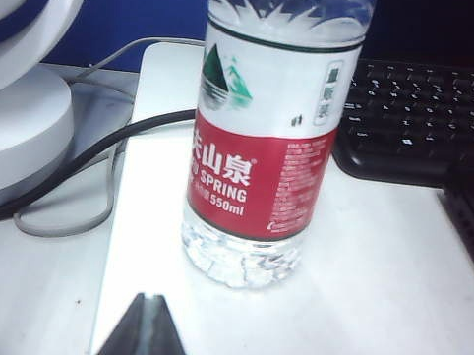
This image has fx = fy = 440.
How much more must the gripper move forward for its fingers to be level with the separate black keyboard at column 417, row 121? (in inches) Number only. 8.6
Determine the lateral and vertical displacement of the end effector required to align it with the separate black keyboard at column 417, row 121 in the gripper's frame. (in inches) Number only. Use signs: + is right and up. (6.6, -3.1)
